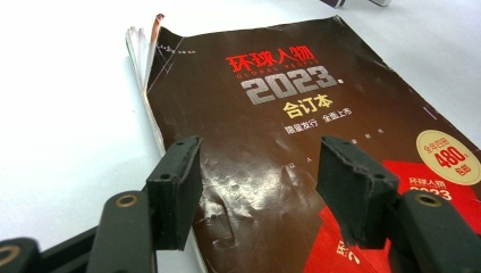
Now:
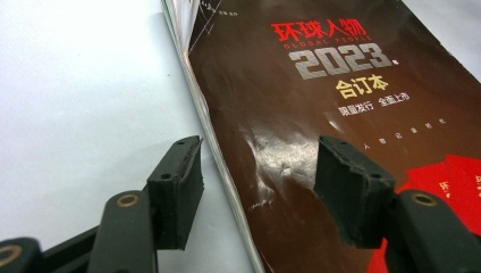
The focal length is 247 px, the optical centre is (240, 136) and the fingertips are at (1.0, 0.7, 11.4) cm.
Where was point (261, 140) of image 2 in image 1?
[212, 161]
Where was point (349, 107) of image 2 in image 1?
[295, 126]
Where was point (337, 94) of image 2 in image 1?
[284, 115]
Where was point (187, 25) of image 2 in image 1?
[146, 67]
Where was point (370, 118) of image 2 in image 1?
[314, 134]
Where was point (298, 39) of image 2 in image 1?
[251, 68]
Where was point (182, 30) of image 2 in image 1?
[141, 72]
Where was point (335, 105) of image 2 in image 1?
[281, 125]
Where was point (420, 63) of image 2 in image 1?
[363, 79]
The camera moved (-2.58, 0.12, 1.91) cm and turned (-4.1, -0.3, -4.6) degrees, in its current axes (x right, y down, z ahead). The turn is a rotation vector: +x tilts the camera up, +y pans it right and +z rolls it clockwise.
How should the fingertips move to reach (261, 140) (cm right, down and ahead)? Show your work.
In image 1: (212, 161)
Lens distortion: small
Corrected for the turn = (212, 161) rotated by (4.1, 0.3, 4.6) degrees = (212, 141)
Shift in x = 212 − 261 = -49 px
Pixels from centre = 212 − 240 = -28 px
Depth = (focal length × move right − pixels from centre × move ahead) ÷ shift = (247 × (-2.58) − (-28) × 1.91) ÷ (-49) = (-637.26 − (-53.48)) ÷ (-49) = -583.78 ÷ (-49) = 11.9 cm
Right of the camera = (x − centre x) × depth ÷ focal length = (261 − 240) × 11.9 ÷ 247 = 1.0 cm
Down from the camera = (y − centre y) × depth ÷ focal length = (140 − 136) × 11.9 ÷ 247 = 0.2 cm
From the fingertips = (right, down, depth) − fingertips = (1.0, 0.2, 11.9) − (1.0, 0.7, 11.4) = (0.0, -0.5, 0.5) cm
Between the fingers? maybe
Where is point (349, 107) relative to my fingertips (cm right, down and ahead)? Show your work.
In image 1: (295, 126)
Lens distortion: small
Corrected for the turn = (295, 126) rotated by (4.1, 0.3, 4.6) degrees = (298, 113)
Shift in x = 298 − 349 = -51 px
Pixels from centre = 298 − 240 = 58 px
Depth = (focal length × move right − pixels from centre × move ahead) ÷ shift = (247 × (-2.58) − 58 × 1.91) ÷ (-51) = (-637.26 − 110.78) ÷ (-51) = -748.04 ÷ (-51) = 14.7 cm
Right of the camera = (x − centre x) × depth ÷ focal length = (349 − 240) × 14.7 ÷ 247 = 6.5 cm
Down from the camera = (y − centre y) × depth ÷ focal length = (107 − 136) × 14.7 ÷ 247 = -1.7 cm
From the fingertips = (right, down, depth) − fingertips = (6.5, -1.7, 14.7) − (1.0, 0.7, 11.4) = (5.5, -2.4, 3.3) cm
Between the fingers? no
